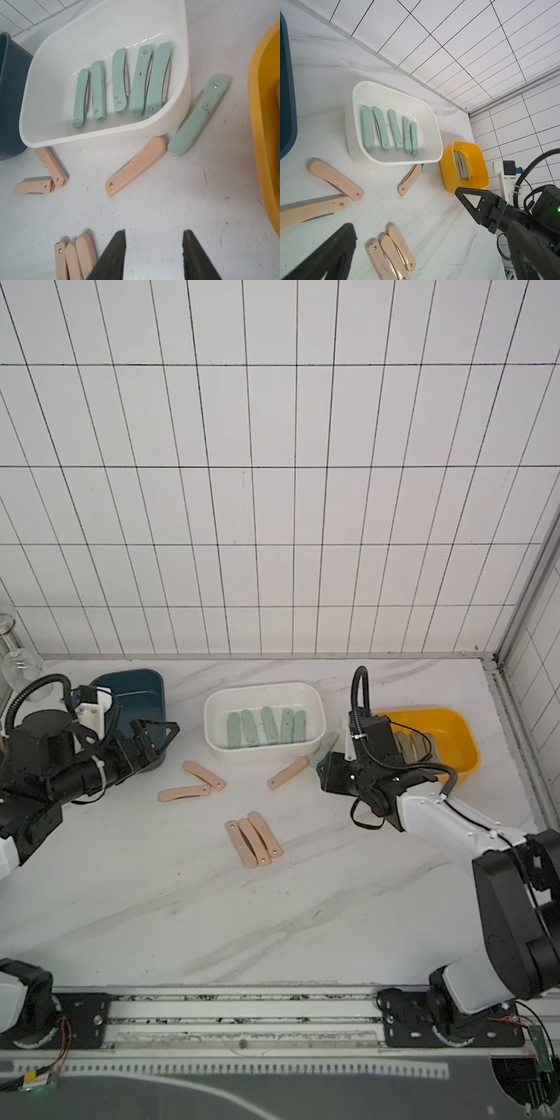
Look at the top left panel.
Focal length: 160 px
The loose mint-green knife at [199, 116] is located 129 mm from the end effector's fingertips.
